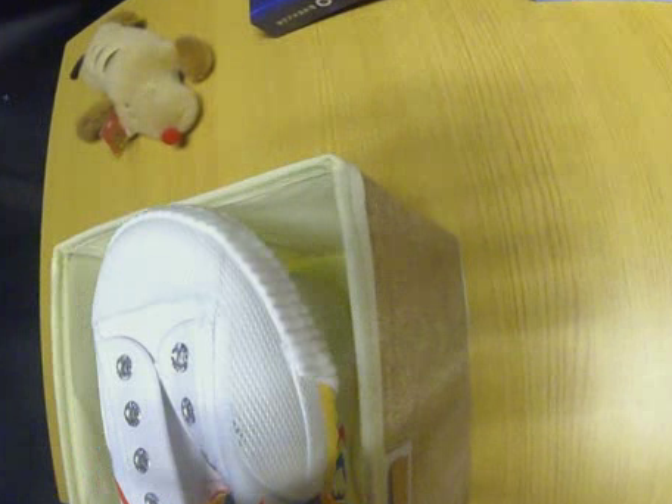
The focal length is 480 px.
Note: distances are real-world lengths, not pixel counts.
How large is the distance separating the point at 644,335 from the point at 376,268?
0.205 m

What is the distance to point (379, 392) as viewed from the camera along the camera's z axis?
0.513ft

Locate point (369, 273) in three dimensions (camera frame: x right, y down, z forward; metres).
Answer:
(0.011, 0.008, 0.165)

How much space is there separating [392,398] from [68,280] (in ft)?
0.645

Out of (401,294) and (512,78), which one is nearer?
(401,294)

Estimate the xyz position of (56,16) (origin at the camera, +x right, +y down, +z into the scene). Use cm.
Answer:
(-45.9, -49.6, 64.7)

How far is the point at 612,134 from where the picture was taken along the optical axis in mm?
281

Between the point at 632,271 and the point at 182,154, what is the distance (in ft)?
1.365

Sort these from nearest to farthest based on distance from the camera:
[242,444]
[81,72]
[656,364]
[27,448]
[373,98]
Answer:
[242,444] < [656,364] < [373,98] < [81,72] < [27,448]

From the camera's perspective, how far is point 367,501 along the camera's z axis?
5.71 inches

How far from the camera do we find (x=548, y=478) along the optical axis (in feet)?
0.868

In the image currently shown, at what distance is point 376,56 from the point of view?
37.6 cm

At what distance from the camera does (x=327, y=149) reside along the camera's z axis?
0.386 m

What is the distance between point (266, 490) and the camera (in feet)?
0.408

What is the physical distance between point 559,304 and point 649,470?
14.3cm

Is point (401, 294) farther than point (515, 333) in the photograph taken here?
No

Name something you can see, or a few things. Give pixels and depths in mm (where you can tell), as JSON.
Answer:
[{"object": "open cream fabric storage box", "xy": [404, 324], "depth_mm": 189}, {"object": "white canvas shoe", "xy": [193, 367]}, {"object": "small plush toy", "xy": [140, 89], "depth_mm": 429}, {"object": "wooden table", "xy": [647, 251], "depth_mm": 262}]

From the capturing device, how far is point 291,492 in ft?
0.411
